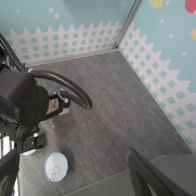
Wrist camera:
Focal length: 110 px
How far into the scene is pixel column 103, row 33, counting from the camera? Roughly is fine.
Approximately 72 centimetres.
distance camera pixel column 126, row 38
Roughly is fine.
Looks like 80 centimetres.
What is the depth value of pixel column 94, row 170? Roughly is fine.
The depth is 44 centimetres.
